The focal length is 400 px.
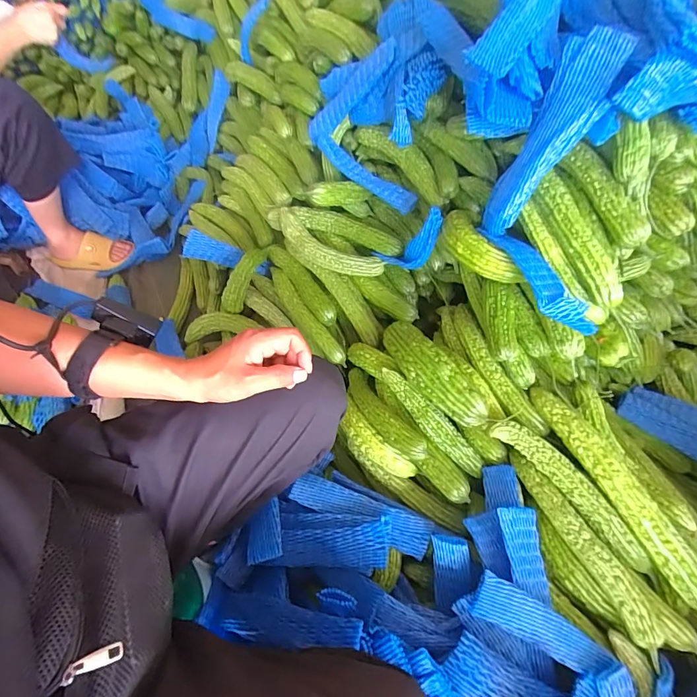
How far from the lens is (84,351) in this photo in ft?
1.269

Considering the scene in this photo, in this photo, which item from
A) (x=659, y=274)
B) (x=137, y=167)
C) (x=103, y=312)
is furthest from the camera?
(x=137, y=167)

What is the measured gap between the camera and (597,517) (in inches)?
22.63

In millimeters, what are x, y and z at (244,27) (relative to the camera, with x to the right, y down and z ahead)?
(-337, -1041, 1298)

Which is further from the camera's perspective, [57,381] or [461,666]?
[461,666]

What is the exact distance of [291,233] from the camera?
85.1cm

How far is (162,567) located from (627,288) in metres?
0.862

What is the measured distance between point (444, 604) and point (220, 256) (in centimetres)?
80.2

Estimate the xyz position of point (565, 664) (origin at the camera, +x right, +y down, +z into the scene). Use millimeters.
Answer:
(275, 401, 507)

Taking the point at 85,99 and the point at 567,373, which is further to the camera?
the point at 85,99

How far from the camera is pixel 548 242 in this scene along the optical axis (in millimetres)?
618

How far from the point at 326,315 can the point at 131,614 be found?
58.8 cm

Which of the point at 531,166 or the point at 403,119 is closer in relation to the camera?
the point at 531,166

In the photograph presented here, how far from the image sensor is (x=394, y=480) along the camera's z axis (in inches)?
27.64

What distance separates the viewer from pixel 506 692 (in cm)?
48.4

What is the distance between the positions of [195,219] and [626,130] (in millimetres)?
1012

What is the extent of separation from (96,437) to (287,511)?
13.53 inches

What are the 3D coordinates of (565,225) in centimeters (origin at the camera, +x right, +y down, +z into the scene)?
(32.0, -18.1, 59.0)

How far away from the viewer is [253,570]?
2.168ft

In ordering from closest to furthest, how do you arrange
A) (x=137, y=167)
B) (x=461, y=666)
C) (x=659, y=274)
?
(x=461, y=666), (x=659, y=274), (x=137, y=167)

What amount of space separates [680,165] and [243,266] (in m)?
0.783

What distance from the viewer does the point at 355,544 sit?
2.031 ft

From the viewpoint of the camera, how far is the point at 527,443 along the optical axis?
620 millimetres
